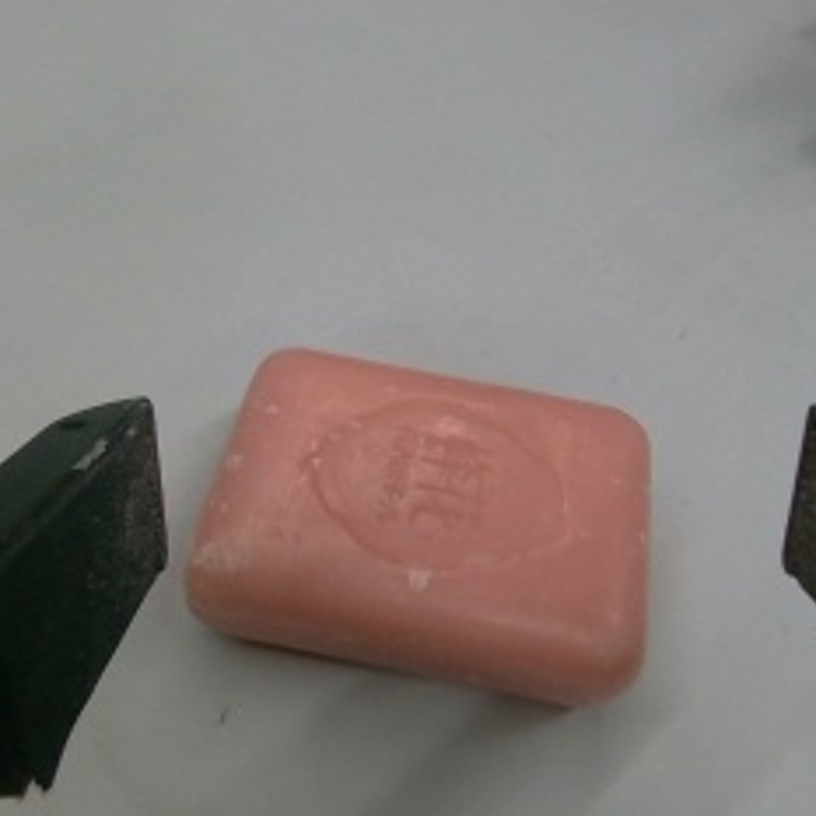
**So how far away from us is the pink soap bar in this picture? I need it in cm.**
12.6 cm

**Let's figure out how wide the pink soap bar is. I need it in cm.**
5.2 cm

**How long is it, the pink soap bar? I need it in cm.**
7.4 cm

